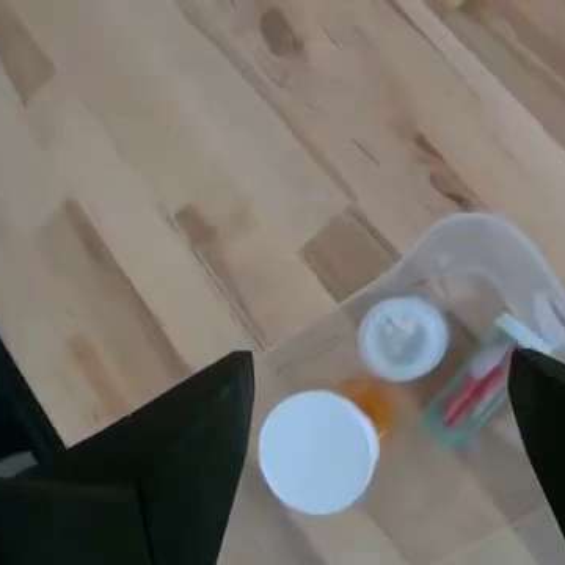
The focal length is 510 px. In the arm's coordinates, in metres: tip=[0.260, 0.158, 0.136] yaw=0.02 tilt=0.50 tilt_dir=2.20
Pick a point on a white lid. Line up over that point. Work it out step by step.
White lid: at (317, 432)
Going straight down, the gripper lands at: (435, 343)
Gap right in the picture ≈ -0.040 m
Gap up in the picture ≈ -0.031 m
Picture right, in the arm's axes = (cos(yaw), sin(yaw)) = (cos(0.02), sin(0.02)) = (1.000, 0.020)
Picture up, in the arm's axes = (-sin(yaw), cos(yaw)) = (-0.020, 1.000)
Move = gap right × picture right + gap up × picture up = -0.040 × (1.000, 0.020) + (-0.031) × (-0.020, 1.000) = (-0.039, -0.032) m
Goal = tip + move = (0.260, 0.158) + (-0.039, -0.032) = (0.221, 0.126) m
Length of the move = √((-0.039)² + (-0.032)²) = 0.050 m
Lined up to begin with (within 0.02 m)? 0.050 ≥ 0.02, so no
